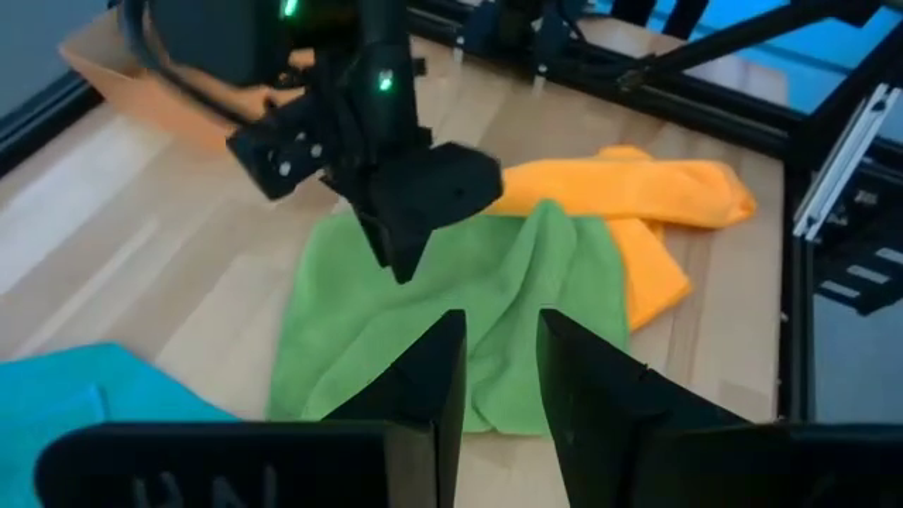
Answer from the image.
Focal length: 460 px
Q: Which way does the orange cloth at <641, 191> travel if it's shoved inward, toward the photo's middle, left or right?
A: Left.
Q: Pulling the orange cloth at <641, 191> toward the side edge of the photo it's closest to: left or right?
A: Right.
